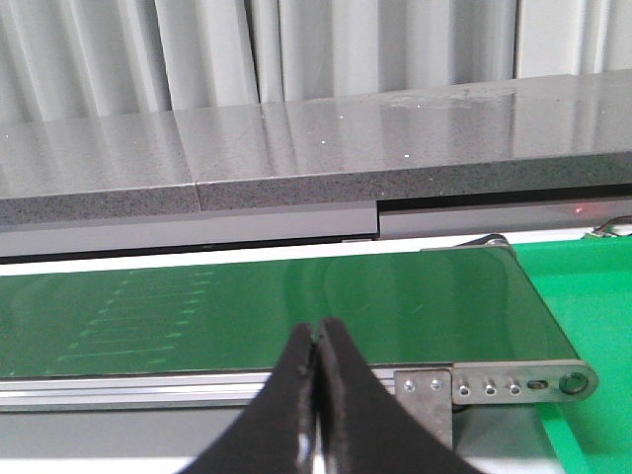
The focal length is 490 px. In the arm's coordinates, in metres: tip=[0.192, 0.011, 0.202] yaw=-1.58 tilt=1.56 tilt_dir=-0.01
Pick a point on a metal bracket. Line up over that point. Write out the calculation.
Metal bracket: at (422, 390)
Spot straight below the gripper: below the image
Offset right in the image ≈ 0.052 m
Offset up in the image ≈ 0.144 m
Image right, in the arm's axes = (cos(yaw), sin(yaw)) = (cos(-1.58), sin(-1.58)) = (-0.009, -1.000)
Image up, in the arm's axes = (-sin(yaw), cos(yaw)) = (1.000, -0.009)
Move = offset right · image right + offset up · image up = 0.052 · (-0.009, -1.000) + 0.144 · (1.000, -0.009) = (0.144, -0.053) m
New position = tip + move = (0.192, 0.011) + (0.144, -0.053) = (0.336, -0.042) m
Distance to move = √(0.144² + (-0.053)²) = 0.153 m
Lined up before moving (within 0.02 m)? 0.153 ≥ 0.02, so no
